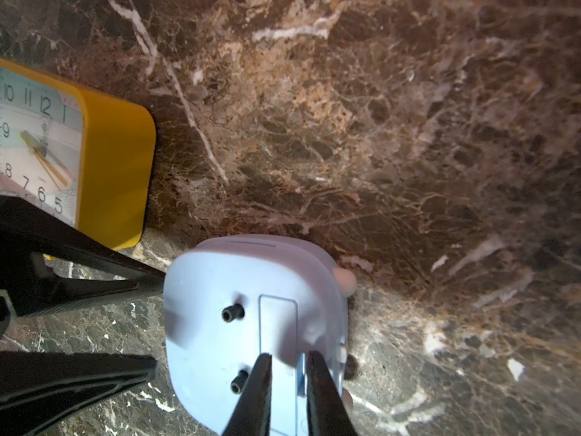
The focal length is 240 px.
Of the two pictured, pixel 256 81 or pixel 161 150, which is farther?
pixel 161 150

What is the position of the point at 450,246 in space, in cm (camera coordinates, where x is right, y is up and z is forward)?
(7.0, -1.2, 10.7)

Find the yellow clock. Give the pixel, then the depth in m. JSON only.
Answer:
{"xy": [114, 162], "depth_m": 0.147}

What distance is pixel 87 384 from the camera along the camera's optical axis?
9.2cm

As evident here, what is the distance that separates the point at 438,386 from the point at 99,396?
0.152 meters

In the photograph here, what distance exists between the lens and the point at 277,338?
0.097 metres

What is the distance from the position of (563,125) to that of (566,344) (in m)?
0.078

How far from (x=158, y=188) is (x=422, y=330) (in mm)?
179

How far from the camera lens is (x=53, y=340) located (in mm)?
252

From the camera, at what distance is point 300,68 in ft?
0.409

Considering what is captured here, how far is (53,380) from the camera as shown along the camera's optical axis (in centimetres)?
8.2

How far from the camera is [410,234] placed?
0.113 metres

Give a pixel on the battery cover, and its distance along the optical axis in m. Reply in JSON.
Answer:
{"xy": [278, 320], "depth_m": 0.096}

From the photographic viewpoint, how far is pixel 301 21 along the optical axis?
12.2cm

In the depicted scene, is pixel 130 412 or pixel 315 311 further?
pixel 130 412

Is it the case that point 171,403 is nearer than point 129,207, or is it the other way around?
point 129,207

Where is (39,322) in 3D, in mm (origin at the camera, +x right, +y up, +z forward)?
(-276, -107, 261)

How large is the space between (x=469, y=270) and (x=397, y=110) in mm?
72

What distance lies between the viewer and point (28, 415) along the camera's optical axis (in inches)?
3.69
